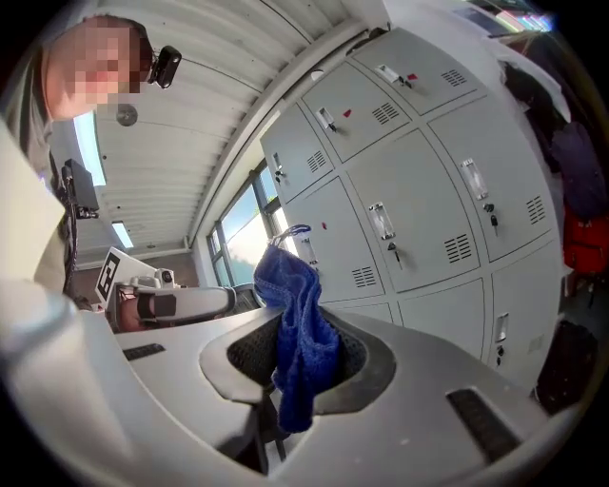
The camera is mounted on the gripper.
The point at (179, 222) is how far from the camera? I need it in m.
around 2.800m

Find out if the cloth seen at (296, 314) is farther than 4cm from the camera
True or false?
true

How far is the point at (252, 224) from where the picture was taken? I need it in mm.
around 2236mm

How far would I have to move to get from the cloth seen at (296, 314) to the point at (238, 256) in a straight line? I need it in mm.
around 2900mm

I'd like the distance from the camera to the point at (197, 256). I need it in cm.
around 347.5cm

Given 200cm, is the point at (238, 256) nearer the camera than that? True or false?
false

